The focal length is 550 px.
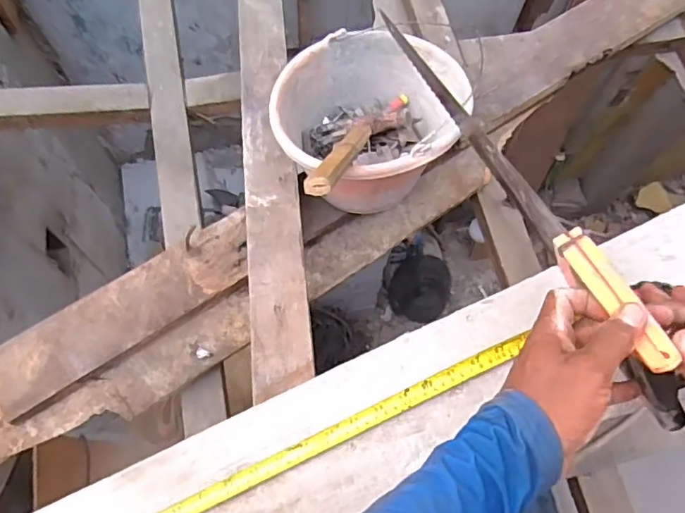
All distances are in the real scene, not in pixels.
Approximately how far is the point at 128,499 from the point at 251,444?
0.391ft

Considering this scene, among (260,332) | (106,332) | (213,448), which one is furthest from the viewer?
(106,332)

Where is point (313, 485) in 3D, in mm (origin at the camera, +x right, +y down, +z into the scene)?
(-26, 205, 490)

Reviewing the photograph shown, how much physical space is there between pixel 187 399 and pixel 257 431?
26.8 centimetres

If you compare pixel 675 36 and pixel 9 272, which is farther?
pixel 9 272

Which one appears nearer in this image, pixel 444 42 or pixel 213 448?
pixel 213 448

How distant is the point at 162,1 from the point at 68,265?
993 millimetres

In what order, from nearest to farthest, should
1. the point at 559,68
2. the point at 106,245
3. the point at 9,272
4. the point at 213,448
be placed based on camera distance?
the point at 213,448, the point at 559,68, the point at 9,272, the point at 106,245

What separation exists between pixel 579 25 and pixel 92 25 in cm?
161.4

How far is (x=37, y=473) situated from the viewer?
1.116 m

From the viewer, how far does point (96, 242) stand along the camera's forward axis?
80.98 inches

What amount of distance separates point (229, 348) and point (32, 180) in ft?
3.742

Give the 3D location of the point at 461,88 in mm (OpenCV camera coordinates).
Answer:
(154, -217, 707)

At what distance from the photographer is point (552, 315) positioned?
15.50 inches

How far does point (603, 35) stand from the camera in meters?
0.952

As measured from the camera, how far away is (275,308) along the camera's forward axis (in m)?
0.639

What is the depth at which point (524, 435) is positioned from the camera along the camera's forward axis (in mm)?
328

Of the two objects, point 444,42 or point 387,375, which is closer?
point 387,375

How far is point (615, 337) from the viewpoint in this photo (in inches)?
14.22

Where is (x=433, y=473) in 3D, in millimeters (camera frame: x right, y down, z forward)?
(52, 125, 314)

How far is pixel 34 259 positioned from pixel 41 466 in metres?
0.564

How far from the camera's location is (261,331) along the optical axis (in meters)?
0.629

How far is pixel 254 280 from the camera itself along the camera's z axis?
0.656 meters
